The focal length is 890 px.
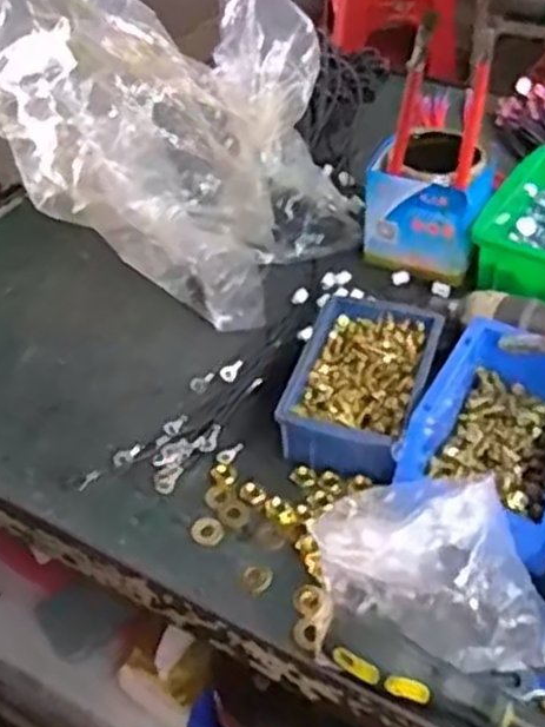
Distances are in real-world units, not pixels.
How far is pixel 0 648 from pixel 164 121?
640 millimetres

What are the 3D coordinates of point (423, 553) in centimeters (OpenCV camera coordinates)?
(8.7, 10.8, 53.4)

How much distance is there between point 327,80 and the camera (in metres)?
0.953

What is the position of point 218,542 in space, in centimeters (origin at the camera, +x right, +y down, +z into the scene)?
(-3.7, 11.8, 61.6)

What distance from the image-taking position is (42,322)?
0.764m

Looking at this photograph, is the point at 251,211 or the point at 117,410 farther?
the point at 251,211

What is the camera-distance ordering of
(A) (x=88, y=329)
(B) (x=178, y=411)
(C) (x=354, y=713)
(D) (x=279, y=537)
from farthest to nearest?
(A) (x=88, y=329), (B) (x=178, y=411), (D) (x=279, y=537), (C) (x=354, y=713)

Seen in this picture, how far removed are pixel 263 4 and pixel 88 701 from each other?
0.728 m

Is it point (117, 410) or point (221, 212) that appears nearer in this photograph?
point (117, 410)

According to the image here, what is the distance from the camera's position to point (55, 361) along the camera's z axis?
2.446 feet

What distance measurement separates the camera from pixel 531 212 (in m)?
0.819

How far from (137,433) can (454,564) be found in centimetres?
27.2

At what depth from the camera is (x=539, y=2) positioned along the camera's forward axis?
209.8 centimetres

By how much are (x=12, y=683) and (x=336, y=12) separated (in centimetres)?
169.1

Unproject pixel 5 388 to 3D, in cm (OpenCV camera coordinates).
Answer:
(-21.9, 1.9, 73.0)

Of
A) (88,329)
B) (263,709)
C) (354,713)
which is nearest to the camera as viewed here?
(354,713)

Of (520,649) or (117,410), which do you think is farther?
(117,410)

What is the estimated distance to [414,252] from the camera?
30.96 inches

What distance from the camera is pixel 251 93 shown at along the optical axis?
2.892 ft

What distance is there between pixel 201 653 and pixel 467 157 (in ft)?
1.718

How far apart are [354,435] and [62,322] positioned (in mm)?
287

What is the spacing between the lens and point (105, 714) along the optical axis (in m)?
0.938

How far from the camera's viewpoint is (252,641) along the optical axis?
561mm
